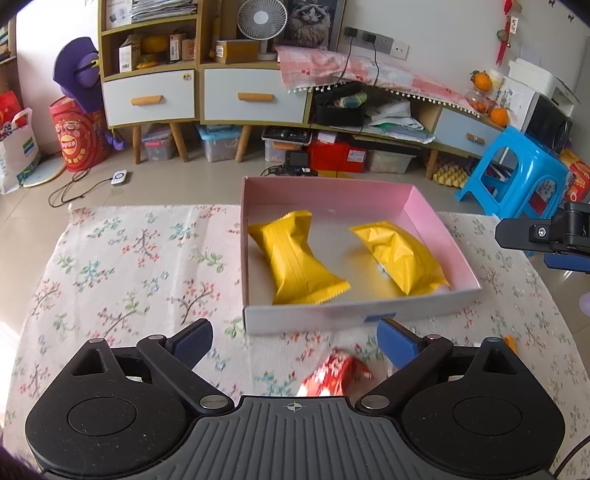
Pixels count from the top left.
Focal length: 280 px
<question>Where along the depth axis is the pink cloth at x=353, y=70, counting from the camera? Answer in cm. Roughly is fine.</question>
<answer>Roughly 80 centimeters.</answer>
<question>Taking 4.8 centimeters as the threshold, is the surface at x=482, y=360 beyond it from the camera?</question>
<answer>Yes.</answer>
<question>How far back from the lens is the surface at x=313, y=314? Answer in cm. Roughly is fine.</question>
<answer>22 centimeters or so.</answer>
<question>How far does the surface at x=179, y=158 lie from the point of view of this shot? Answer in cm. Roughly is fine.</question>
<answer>103 centimeters.</answer>
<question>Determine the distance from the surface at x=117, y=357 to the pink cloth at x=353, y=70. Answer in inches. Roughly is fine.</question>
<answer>41 inches</answer>
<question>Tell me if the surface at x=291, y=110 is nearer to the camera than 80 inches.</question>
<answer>Yes.</answer>
